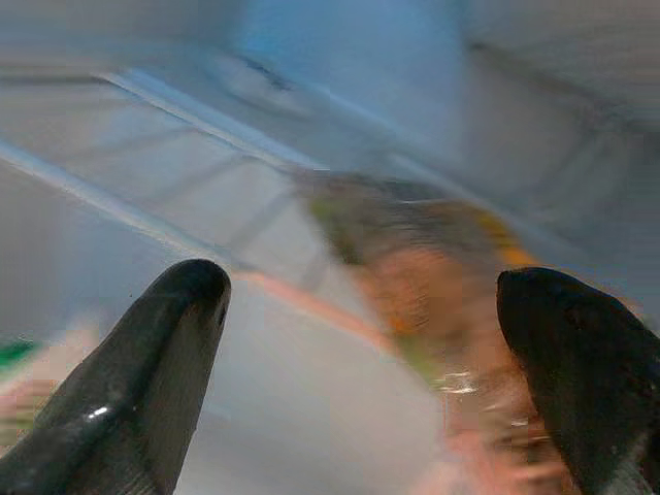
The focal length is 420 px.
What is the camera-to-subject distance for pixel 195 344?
7.7cm

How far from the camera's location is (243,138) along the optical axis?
235mm

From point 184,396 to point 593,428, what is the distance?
0.07 metres

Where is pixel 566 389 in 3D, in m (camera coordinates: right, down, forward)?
(0.043, 0.026, 0.074)

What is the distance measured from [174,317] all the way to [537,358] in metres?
0.07

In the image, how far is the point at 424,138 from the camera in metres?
0.32

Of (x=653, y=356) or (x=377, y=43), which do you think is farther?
(x=377, y=43)

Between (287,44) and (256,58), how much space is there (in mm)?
26

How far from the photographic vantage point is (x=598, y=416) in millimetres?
66

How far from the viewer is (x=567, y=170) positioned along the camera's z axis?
293 millimetres

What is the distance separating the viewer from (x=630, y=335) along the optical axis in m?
0.07

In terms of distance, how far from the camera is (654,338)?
0.218ft

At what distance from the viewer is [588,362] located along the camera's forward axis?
6.8 centimetres

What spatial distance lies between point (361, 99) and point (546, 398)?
0.911ft

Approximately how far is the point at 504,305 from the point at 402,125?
0.25m

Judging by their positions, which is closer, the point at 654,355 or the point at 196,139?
the point at 654,355

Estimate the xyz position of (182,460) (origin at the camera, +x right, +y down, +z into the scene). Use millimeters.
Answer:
(-27, 40, 76)

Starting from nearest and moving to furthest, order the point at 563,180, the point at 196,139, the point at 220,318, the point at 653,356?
the point at 653,356 < the point at 220,318 < the point at 196,139 < the point at 563,180

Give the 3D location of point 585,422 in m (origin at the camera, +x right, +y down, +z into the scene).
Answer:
(0.043, 0.030, 0.069)

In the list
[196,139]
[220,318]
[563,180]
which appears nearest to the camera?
[220,318]

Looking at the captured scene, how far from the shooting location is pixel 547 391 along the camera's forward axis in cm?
8.1

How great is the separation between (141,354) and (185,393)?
1.5 cm

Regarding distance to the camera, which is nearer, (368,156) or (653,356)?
(653,356)
